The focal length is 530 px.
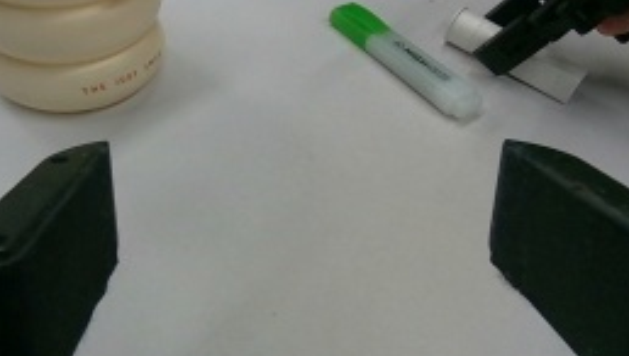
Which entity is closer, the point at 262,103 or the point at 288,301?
the point at 288,301

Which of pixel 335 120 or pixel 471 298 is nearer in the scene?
pixel 471 298

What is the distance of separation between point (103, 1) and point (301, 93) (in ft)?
0.416

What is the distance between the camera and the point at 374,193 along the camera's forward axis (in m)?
0.272

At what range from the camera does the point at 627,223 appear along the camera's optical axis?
0.076 m

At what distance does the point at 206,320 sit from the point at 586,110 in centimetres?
27.2

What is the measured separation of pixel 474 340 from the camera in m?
0.226

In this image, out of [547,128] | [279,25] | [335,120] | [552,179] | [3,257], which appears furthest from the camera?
[279,25]

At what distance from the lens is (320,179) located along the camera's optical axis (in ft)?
0.894

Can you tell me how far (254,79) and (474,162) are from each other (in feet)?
0.443

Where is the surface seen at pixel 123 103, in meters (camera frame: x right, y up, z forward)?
(-0.108, 0.042, 0.286)

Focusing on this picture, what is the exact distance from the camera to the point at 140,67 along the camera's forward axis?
273 millimetres

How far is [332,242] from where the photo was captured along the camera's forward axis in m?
0.246

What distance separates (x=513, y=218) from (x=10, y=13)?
231 millimetres

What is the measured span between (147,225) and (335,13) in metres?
0.208

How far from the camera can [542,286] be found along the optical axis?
93mm

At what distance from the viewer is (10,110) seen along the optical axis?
269mm

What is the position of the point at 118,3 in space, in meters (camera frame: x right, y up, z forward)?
(-0.094, 0.083, 0.240)

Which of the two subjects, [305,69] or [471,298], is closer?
[471,298]

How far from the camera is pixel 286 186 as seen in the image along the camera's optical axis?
26.5 centimetres

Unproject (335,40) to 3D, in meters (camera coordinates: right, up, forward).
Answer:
(0.014, 0.095, 0.361)

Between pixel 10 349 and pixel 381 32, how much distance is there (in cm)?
31.6

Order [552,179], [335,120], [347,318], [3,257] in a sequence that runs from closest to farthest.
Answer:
[3,257], [552,179], [347,318], [335,120]
